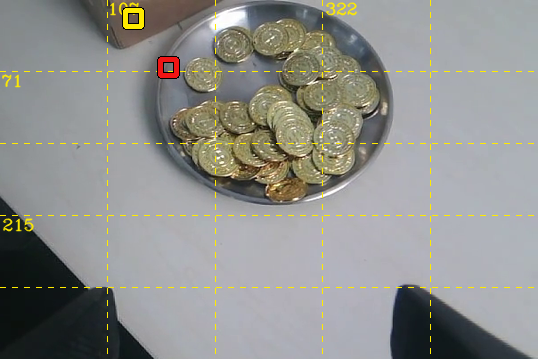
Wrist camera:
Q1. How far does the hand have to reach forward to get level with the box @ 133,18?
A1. 0.322m

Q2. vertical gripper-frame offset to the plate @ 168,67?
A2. up: 0.044m

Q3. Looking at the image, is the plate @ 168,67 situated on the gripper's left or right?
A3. left

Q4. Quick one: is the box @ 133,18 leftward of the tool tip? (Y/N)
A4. Y

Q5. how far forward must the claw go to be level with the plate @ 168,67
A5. 0.313m

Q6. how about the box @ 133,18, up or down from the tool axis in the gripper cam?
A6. up

